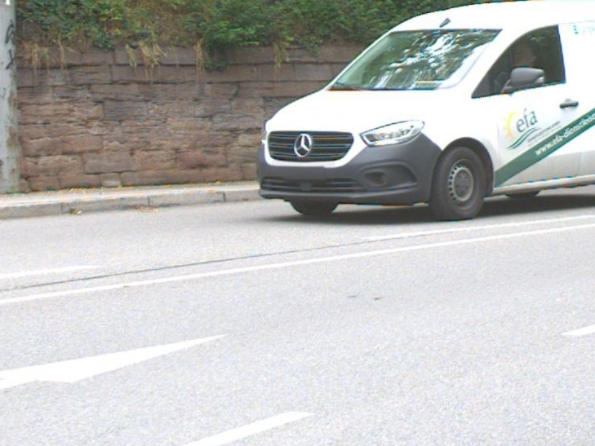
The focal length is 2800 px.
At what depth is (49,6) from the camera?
96.6 feet

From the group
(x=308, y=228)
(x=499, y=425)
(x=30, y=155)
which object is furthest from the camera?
(x=30, y=155)

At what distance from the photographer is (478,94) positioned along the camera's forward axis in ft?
75.0

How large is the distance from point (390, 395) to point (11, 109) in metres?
16.5

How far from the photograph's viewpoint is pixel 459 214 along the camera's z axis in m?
23.8

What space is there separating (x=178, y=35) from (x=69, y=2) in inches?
54.2

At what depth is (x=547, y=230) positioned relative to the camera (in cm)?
2177

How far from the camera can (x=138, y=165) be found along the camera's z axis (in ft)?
98.1

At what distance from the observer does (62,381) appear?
12696 mm

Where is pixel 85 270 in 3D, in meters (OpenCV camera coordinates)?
(-1.39, 0.31, 18.36)

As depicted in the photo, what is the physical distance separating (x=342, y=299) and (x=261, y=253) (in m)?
3.35

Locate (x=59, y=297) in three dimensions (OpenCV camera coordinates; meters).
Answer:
(-1.41, 0.44, 16.59)

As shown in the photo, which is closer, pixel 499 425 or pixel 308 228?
pixel 499 425

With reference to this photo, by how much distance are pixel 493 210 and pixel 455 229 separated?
0.97 m

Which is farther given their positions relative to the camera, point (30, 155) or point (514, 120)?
point (30, 155)

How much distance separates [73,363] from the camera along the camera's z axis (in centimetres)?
1347

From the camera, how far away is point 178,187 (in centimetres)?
2808

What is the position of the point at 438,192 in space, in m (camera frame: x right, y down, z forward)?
(1.13, -0.24, 22.49)

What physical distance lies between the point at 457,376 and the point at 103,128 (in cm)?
1706

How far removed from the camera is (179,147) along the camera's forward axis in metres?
30.4

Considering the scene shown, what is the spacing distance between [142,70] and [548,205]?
6.71 metres

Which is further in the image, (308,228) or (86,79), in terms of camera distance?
(86,79)

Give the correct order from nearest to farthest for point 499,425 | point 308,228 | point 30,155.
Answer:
1. point 499,425
2. point 308,228
3. point 30,155
